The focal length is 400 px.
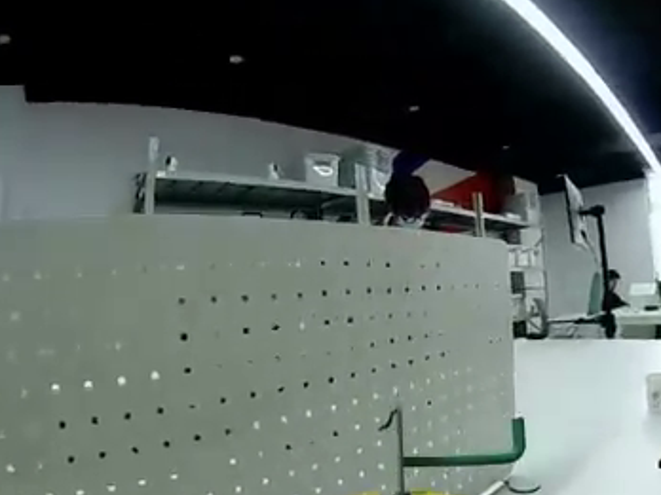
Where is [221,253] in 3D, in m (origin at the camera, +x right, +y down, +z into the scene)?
(-0.085, 0.003, 0.305)

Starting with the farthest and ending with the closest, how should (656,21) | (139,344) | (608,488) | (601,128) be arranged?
(601,128), (656,21), (608,488), (139,344)

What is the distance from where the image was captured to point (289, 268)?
1.109ft

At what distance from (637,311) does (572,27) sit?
254.9cm

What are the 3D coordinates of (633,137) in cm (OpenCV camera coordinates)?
(312.0, -132.6, 327.3)

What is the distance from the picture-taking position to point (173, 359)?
0.27 meters

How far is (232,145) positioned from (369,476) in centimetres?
303.2

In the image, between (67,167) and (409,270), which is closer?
(409,270)

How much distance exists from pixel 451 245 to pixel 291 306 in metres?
0.23

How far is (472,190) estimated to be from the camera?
15.696 feet

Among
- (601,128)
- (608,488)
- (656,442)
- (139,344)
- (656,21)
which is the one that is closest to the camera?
(139,344)

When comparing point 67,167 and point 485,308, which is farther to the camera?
point 67,167

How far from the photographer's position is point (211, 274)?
0.979 feet

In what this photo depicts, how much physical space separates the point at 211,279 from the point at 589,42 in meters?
3.48

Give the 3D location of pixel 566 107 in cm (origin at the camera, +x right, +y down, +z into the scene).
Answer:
(231.3, -153.1, 340.6)

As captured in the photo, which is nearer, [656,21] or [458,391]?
[458,391]

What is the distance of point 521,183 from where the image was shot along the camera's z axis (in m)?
5.19

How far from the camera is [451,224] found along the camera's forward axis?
12.128ft

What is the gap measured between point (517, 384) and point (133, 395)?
3.703 ft

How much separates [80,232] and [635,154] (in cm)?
593.4

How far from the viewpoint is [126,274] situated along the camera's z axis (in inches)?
10.27

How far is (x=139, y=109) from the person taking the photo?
104.52 inches

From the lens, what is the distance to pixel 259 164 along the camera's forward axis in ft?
10.49
